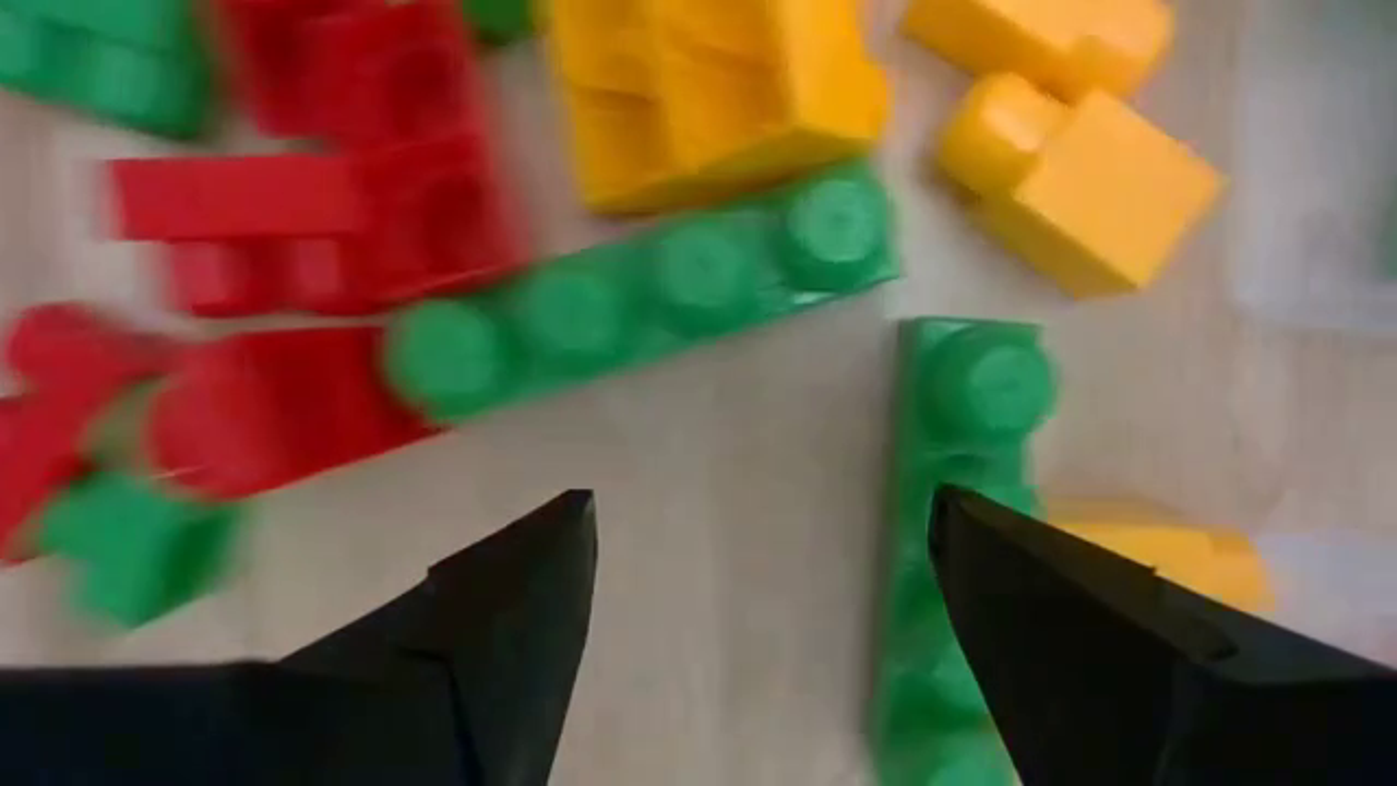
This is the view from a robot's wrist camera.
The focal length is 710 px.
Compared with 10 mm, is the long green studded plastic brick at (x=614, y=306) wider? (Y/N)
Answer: Y.
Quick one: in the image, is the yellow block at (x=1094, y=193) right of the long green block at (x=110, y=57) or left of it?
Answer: Right.
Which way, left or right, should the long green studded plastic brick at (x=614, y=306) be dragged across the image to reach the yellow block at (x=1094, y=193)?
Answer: Right.
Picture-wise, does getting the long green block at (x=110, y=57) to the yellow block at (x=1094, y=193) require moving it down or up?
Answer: Down.
